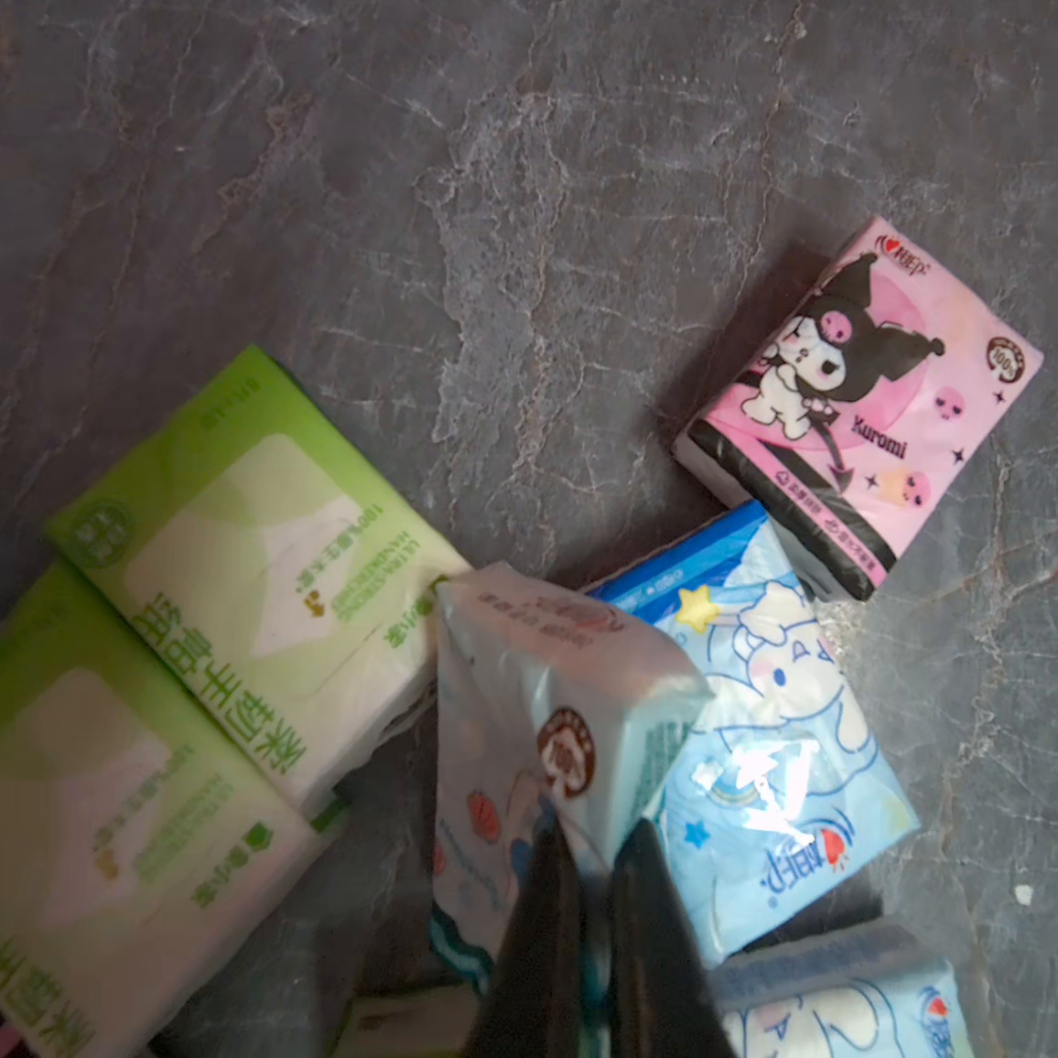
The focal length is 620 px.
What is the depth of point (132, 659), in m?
0.117
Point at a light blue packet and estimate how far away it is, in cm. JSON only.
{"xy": [776, 719], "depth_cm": 12.6}
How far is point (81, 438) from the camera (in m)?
0.147
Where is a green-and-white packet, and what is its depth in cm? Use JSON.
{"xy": [265, 549], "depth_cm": 12.0}
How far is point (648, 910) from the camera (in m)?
0.074
